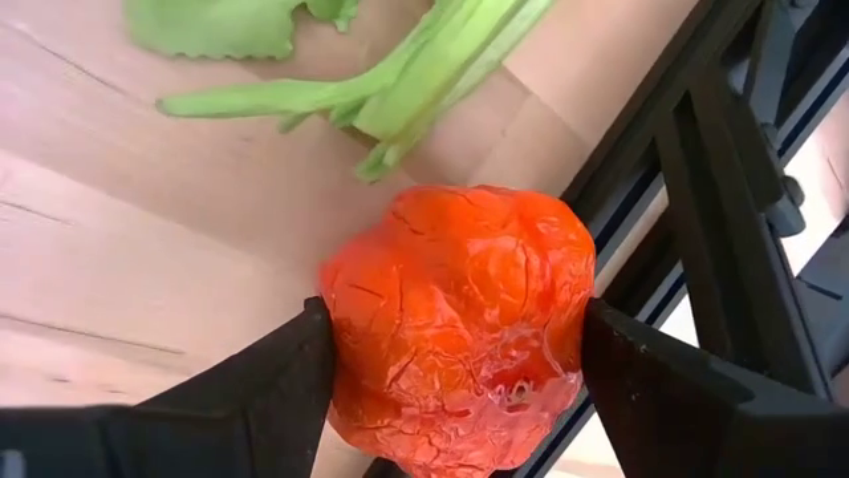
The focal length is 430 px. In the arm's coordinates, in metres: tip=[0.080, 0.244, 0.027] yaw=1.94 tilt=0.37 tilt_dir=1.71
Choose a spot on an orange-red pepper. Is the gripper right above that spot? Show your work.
Orange-red pepper: pixel (458, 286)
Spot straight below the gripper: (464, 314)
Offset right in the picture ≈ -0.008 m
Offset up in the picture ≈ 0.017 m
Picture right, in the arm's axes = (cos(yaw), sin(yaw)) = (cos(1.94), sin(1.94)) = (-0.361, 0.933)
Picture up, in the arm's axes = (-sin(yaw), cos(yaw)) = (-0.933, -0.361)
Move = offset right * picture right + offset up * picture up = -0.008 * (-0.361, 0.933) + 0.017 * (-0.933, -0.361) = (-0.013, -0.014) m
Target = tip + move = (0.080, 0.244) + (-0.013, -0.014) = (0.067, 0.230) m
Distance to move = sqrt((-0.013)^2 + (-0.014)^2) = 0.019 m
Lined up (within 0.02 m)? 0.019 < 0.02, so yes
